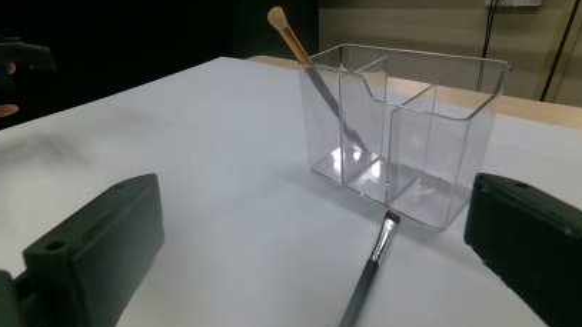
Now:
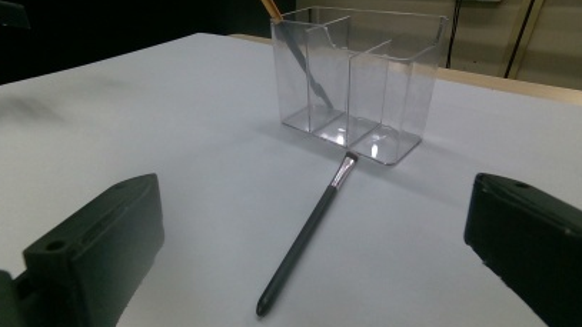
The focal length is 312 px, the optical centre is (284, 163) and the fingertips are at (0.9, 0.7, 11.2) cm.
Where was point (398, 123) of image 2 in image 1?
[450, 180]
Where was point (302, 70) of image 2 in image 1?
[334, 117]
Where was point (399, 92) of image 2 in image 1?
[453, 152]
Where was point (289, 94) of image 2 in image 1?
[319, 135]
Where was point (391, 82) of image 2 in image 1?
[442, 141]
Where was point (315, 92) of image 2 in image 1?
[349, 139]
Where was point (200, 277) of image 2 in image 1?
out of view
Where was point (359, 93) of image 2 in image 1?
[402, 149]
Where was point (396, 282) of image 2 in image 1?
out of view
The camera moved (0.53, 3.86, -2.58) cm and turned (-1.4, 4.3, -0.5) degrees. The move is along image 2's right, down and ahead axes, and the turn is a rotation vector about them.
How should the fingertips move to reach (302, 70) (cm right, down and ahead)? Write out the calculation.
In image 1: (334, 117)
Lens distortion: small
Without the rotation = (334, 117) rotated by (1.4, -4.3, 0.5) degrees = (311, 110)
Shift in y = 110 - 70 = 40 px
Pixels from centre = 110 - 163 = -53 px
Depth = (focal length * move down - pixels from centre * move ahead) / shift = (312 * 3.86 - (-53) * (-2.58)) / 40 = (1204.32 - 136.74) / 40 = 1067.58 / 40 = 26.7 cm
Right of the camera = (x - centre x) * depth / focal length = (302 - 284) * 26.7 / 312 = 1.5 cm
Down from the camera = (y - centre y) * depth / focal length = (70 - 163) * 26.7 / 312 = -8.0 cm
Offset = (right, down, depth) - fingertips = (1.5, -8.0, 26.7) - (0.9, 0.7, 11.2) = (0.6, -8.7, 15.5) cm
Between the fingers? no
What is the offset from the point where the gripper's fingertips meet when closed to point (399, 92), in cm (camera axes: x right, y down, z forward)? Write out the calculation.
In image 1: (453, 152)
Lens distortion: small
Without the rotation = (453, 152) rotated by (1.4, -4.3, 0.5) degrees = (424, 146)
Shift in y = 146 - 92 = 54 px
Pixels from centre = 146 - 163 = -17 px
Depth = (focal length * move down - pixels from centre * move ahead) / shift = (312 * 3.86 - (-17) * (-2.58)) / 54 = (1204.32 - 43.86) / 54 = 1160.46 / 54 = 21.5 cm
Right of the camera = (x - centre x) * depth / focal length = (399 - 284) * 21.5 / 312 = 7.9 cm
Down from the camera = (y - centre y) * depth / focal length = (92 - 163) * 21.5 / 312 = -4.9 cm
Offset = (right, down, depth) - fingertips = (7.9, -4.9, 21.5) - (0.9, 0.7, 11.2) = (7.0, -5.6, 10.3) cm
Between the fingers? no
